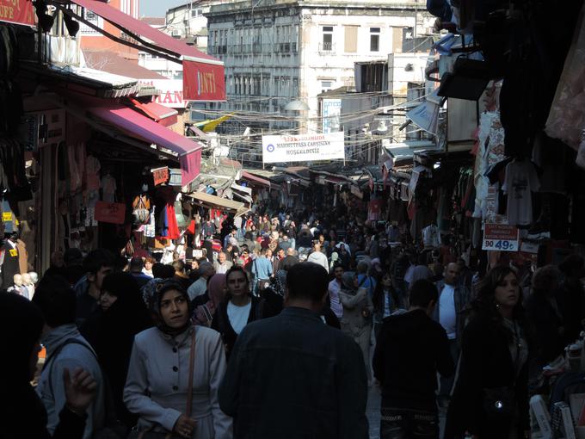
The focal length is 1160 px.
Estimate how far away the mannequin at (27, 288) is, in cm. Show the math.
Edge pixels: (30, 272), (29, 299)
Physical span ≈ 32.2 cm
Apparent span = √((30 - 29)² + (299 - 272)²) = 27 px
Distance = focal length · physical span / apparent span = 1160 · 32.2 / 27 = 1383.4 cm
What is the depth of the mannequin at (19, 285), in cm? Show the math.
Edge pixels: (8, 287), (28, 294)
Physical span ≈ 25.2 cm
Apparent span = √((28 - 8)² + (294 - 287)²) = 21 px
Distance = focal length · physical span / apparent span = 1160 · 25.2 / 21 = 1392.0 cm
